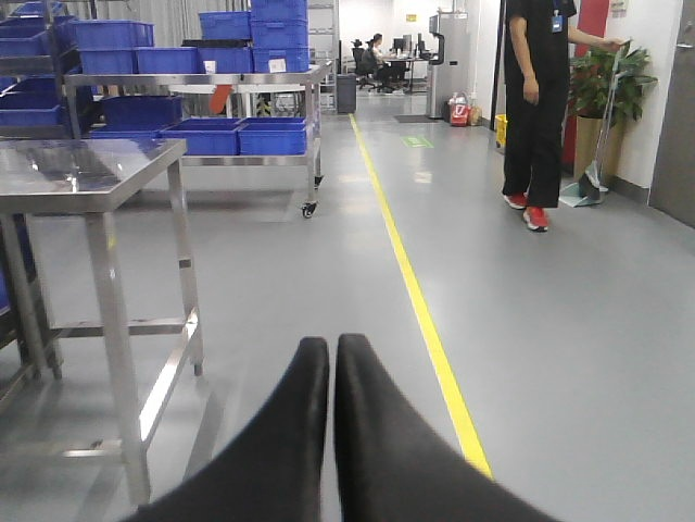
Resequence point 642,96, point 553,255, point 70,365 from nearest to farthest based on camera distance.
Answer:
point 70,365 → point 553,255 → point 642,96

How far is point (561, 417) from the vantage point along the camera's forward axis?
1.54 metres

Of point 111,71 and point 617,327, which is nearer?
point 617,327

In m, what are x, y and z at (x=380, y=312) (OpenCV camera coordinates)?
(0.169, 0.300, 2.131)

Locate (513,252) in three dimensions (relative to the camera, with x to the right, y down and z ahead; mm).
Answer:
(889, 79, 2732)

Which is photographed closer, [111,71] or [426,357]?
[426,357]

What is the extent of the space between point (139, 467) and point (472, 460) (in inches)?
31.72

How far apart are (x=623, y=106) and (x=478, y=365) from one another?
2.49 m

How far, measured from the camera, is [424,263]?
2.61 m

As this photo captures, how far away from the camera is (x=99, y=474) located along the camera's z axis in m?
1.34

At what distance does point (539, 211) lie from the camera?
3064 millimetres

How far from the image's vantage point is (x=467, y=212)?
3.38m

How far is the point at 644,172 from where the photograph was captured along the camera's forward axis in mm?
3439

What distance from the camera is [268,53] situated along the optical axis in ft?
10.29

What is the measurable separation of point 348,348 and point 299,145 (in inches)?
123.86

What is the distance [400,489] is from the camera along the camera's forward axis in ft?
0.21

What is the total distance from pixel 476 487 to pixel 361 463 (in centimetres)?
1.5

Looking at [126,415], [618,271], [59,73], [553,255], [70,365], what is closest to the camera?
[126,415]

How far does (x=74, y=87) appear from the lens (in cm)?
313.8

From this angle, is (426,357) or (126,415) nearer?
(126,415)

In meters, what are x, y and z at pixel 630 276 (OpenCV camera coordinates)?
(1.329, 0.179, 2.460)

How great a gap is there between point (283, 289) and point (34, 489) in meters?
1.21

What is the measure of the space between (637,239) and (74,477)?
2.82m
